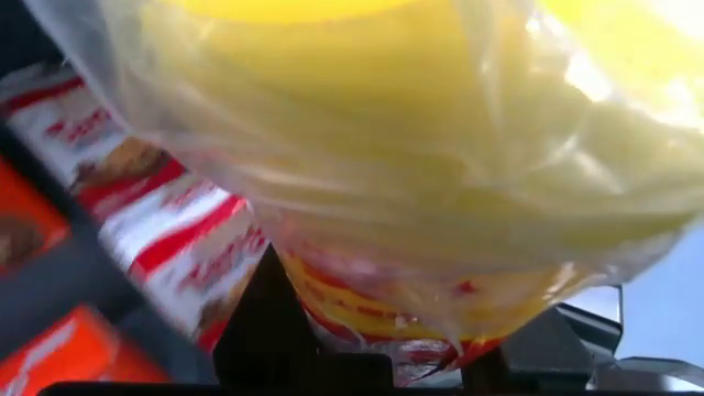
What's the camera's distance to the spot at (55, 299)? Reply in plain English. The estimated depth of the spot at (55, 299) from the camera is 0.315 metres.
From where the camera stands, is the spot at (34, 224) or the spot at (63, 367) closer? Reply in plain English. Comparing how far the spot at (34, 224) and the spot at (63, 367) are from the camera, the nearer is the spot at (63, 367).
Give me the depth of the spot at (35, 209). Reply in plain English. The distance from the camera to the spot at (35, 209) is 0.327 metres.
